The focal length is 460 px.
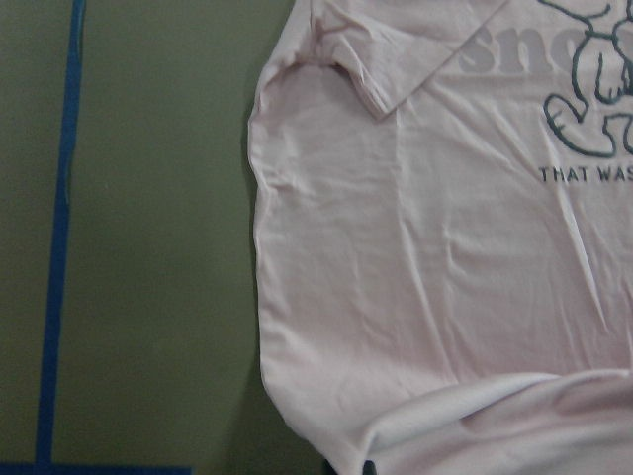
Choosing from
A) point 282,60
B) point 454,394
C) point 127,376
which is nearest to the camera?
point 454,394

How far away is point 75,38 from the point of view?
0.31m

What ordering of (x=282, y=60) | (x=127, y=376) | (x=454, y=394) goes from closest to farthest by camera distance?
(x=454, y=394) → (x=127, y=376) → (x=282, y=60)

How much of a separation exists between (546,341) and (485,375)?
0.05m

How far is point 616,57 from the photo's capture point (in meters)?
0.33

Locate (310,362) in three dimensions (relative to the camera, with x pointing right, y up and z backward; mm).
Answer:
(-5, -80, -300)

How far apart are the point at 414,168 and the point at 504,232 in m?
0.07

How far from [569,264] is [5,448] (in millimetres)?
385

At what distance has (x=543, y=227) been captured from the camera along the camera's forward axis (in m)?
0.31

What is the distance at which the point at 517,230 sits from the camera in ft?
1.02

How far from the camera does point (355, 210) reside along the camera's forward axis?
310 millimetres

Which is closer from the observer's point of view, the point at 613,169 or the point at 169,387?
the point at 169,387

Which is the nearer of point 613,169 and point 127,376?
point 127,376

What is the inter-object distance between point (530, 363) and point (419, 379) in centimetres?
7.6

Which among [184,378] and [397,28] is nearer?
[184,378]

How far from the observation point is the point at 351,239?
30.8 cm

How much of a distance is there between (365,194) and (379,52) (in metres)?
0.10

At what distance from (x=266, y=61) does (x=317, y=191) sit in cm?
9.6

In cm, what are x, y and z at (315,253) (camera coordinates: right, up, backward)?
(-0.1, -0.9, -30.6)

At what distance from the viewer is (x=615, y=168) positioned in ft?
1.05

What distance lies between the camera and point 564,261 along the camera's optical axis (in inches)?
12.31

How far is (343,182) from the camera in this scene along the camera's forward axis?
31.1cm

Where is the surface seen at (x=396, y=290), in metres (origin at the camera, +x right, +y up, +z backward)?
(0.053, -0.034, -0.307)
